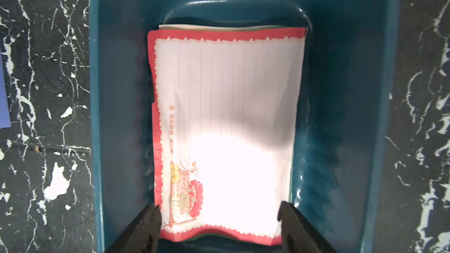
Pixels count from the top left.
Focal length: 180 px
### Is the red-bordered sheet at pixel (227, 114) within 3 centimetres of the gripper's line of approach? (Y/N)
Y

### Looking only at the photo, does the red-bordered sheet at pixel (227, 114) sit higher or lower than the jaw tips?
higher

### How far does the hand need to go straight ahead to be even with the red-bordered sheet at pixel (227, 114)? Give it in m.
~0.071 metres

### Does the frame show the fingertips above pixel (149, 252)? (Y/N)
Y

